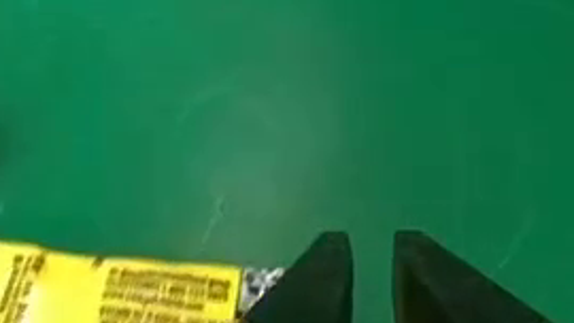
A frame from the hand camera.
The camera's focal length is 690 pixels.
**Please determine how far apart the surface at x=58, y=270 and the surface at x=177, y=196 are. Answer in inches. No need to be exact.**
1 inch.

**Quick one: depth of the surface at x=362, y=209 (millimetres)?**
154 millimetres.

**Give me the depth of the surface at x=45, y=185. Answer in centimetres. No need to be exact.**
14 centimetres.

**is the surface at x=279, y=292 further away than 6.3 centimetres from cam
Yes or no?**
Yes.

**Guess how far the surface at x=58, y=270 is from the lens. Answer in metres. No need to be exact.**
0.13 metres.

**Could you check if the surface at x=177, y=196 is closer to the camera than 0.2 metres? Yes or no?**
Yes.

